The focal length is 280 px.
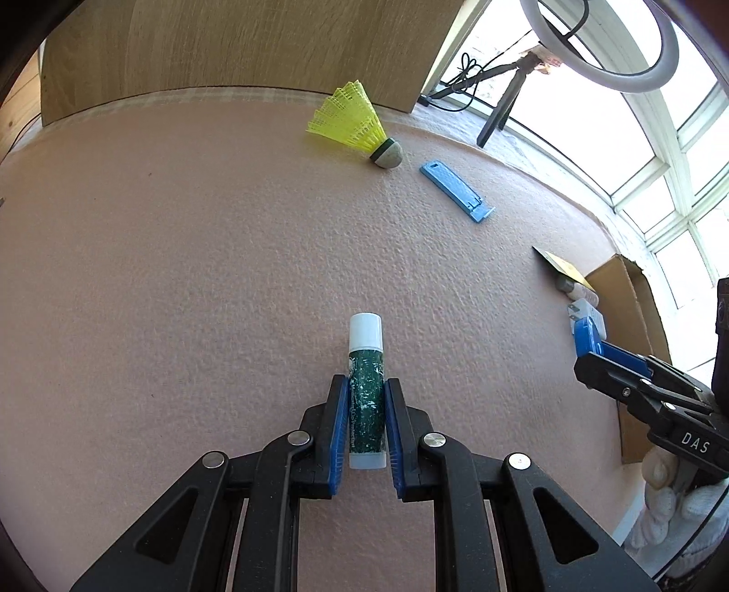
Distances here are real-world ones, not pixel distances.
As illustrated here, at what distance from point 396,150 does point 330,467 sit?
0.220m

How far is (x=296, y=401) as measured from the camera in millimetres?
124

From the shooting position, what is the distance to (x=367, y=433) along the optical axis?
10.5 cm

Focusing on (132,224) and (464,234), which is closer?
(132,224)

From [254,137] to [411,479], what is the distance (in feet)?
0.816

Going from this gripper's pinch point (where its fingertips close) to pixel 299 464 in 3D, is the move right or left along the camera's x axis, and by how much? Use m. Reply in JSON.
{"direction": "left", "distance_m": 0.019}

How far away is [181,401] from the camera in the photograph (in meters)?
0.103

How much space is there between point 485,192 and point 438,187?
70 mm

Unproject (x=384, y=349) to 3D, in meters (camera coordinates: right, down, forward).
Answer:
(0.010, 0.022, 0.150)

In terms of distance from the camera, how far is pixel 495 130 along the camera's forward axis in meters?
0.419

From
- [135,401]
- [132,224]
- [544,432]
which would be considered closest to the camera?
[135,401]

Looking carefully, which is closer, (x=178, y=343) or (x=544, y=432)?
(x=178, y=343)

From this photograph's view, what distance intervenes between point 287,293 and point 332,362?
4.3cm

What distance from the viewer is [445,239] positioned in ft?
0.675

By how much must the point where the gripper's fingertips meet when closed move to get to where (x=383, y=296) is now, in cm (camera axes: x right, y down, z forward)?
(1.0, -4.3, 3.3)

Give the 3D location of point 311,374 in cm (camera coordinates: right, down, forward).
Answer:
(-2.7, 3.1, 13.1)

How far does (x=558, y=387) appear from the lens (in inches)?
7.43

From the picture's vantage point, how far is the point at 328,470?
0.228 feet

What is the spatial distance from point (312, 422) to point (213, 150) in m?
0.207

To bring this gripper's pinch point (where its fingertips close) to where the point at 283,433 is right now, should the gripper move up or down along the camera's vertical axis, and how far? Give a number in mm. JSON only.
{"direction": "down", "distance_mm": 22}

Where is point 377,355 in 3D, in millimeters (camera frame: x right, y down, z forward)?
(5, 20, 122)

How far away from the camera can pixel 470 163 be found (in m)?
0.287

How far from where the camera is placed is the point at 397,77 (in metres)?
0.254

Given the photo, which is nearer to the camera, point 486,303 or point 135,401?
point 135,401

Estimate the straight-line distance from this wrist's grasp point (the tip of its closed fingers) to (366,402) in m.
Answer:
0.021

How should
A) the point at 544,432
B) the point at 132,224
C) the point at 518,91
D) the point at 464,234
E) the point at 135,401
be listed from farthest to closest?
1. the point at 518,91
2. the point at 464,234
3. the point at 544,432
4. the point at 132,224
5. the point at 135,401

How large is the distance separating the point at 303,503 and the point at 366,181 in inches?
8.46
